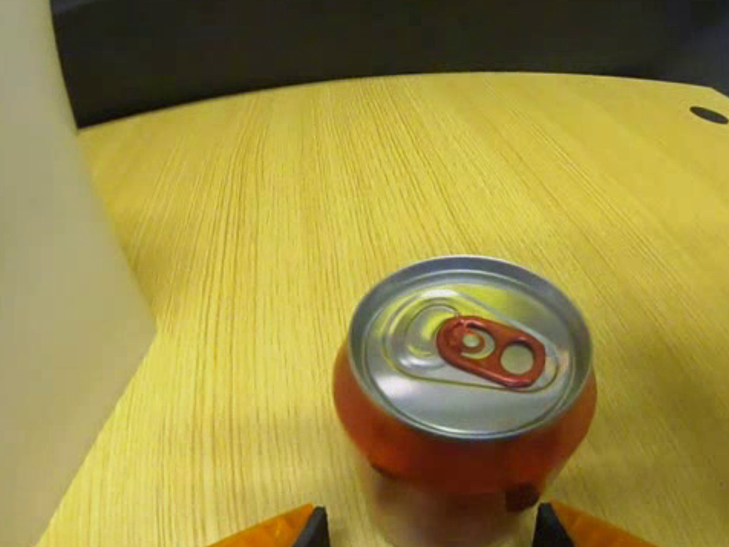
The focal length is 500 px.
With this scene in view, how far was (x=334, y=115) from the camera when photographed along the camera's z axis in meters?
0.43

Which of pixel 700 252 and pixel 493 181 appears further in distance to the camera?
pixel 493 181

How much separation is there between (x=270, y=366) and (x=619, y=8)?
0.61 m

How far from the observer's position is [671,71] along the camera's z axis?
1.815 feet

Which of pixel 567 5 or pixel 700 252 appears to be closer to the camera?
pixel 700 252

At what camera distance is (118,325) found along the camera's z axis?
0.711 feet

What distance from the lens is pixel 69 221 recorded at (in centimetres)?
17.9

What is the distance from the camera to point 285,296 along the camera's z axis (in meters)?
0.25

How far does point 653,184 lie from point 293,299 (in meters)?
0.29

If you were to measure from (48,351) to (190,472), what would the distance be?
8.2 cm

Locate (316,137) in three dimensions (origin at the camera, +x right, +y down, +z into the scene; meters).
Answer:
(-0.043, -0.130, 0.398)

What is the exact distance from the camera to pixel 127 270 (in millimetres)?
228

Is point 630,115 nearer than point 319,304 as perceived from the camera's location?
No

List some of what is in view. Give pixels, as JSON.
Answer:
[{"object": "red pop can", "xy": [464, 406]}]

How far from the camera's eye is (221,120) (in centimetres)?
44.8

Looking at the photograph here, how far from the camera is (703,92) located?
548mm

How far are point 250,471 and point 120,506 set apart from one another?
62mm

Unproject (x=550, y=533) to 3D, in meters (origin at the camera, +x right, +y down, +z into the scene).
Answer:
(0.050, 0.083, 0.112)
